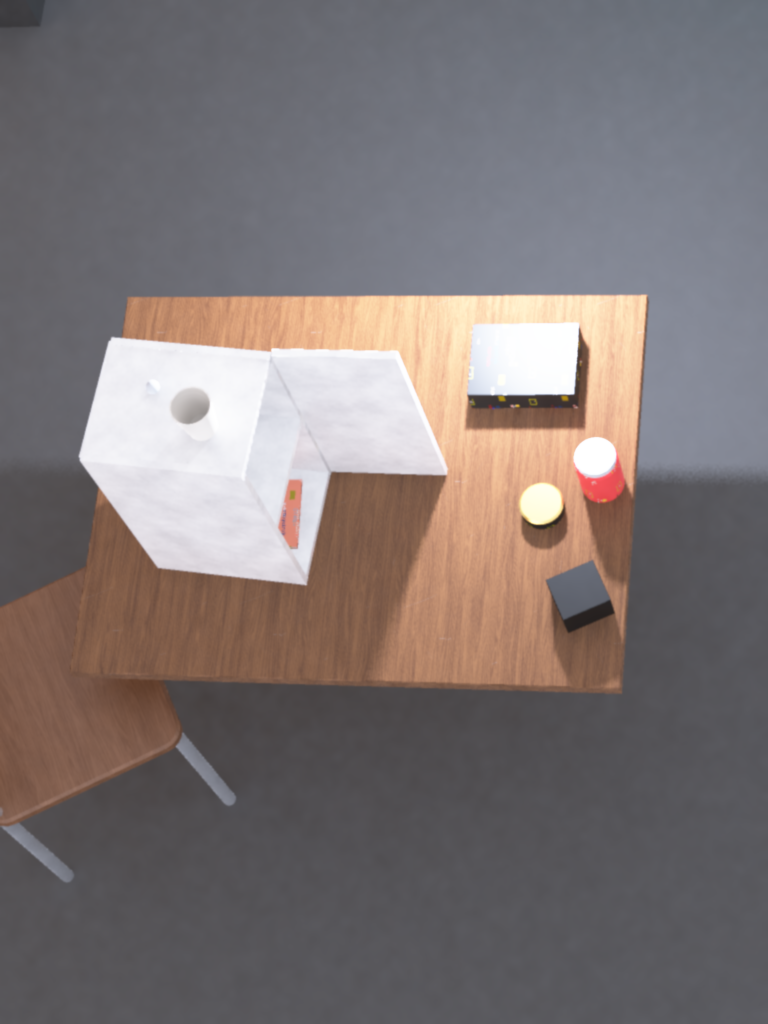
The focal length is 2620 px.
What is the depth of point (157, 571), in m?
5.11
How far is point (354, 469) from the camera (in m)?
5.09
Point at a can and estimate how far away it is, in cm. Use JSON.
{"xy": [542, 506], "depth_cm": 495.9}
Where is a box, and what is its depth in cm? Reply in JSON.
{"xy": [580, 596], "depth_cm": 483.3}
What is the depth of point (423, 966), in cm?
531.2
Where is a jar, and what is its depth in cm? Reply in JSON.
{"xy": [599, 470], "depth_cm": 486.5}
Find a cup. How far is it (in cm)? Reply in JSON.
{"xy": [194, 412], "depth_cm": 462.9}
